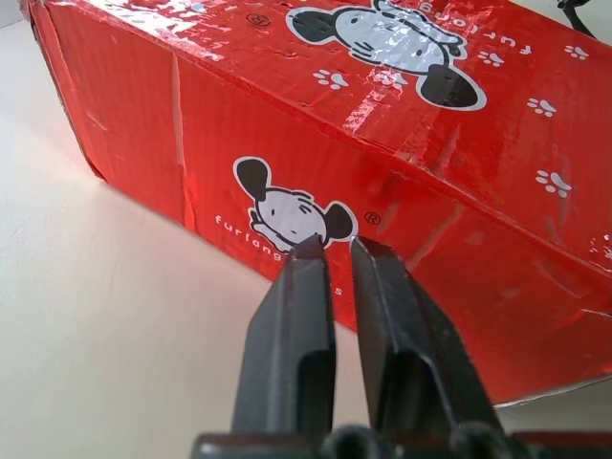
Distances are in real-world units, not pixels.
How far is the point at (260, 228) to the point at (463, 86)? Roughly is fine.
9 centimeters
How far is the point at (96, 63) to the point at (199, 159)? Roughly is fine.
5 centimeters
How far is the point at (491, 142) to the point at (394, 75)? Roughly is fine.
4 centimeters
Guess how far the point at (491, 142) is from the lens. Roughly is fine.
11 centimeters
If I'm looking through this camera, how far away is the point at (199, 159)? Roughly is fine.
13 centimeters
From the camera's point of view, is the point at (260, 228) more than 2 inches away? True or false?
True
